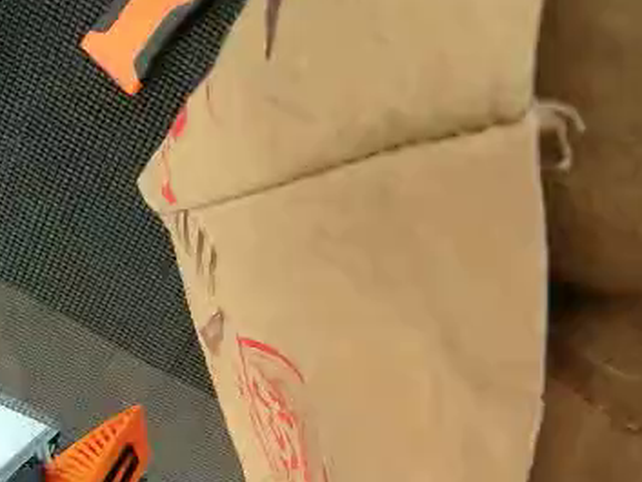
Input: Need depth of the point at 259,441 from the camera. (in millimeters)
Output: 297 mm
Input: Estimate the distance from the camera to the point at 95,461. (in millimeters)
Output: 129 mm
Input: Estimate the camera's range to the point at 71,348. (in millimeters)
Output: 381 mm
